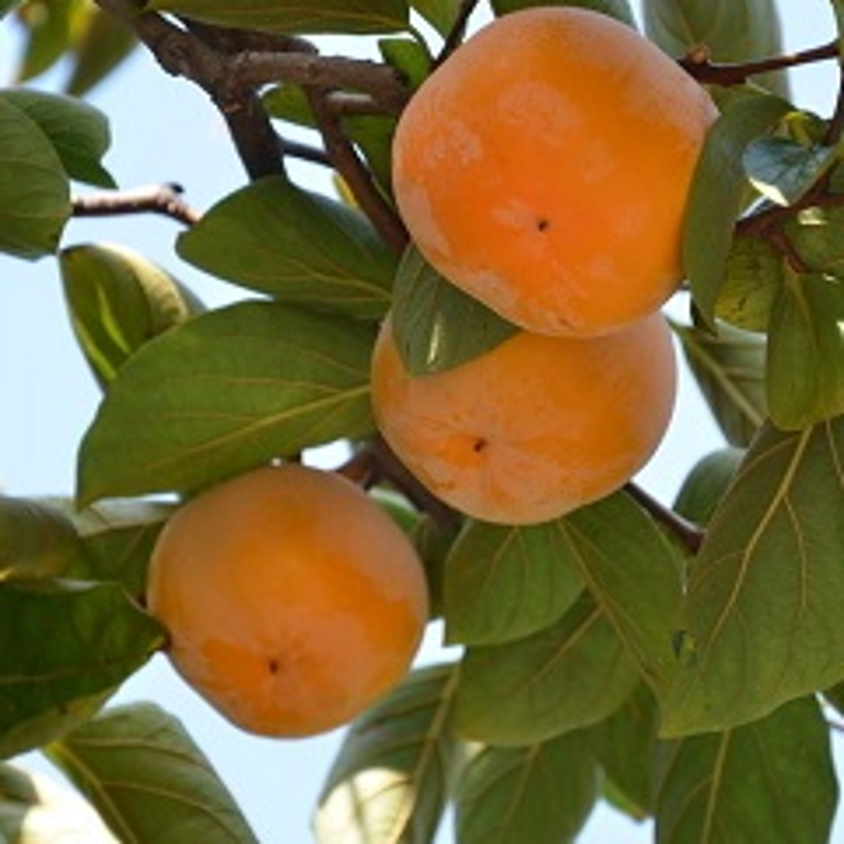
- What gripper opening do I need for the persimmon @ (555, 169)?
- roughly 2.8 inches
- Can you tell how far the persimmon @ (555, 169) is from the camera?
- roughly 32.4 inches
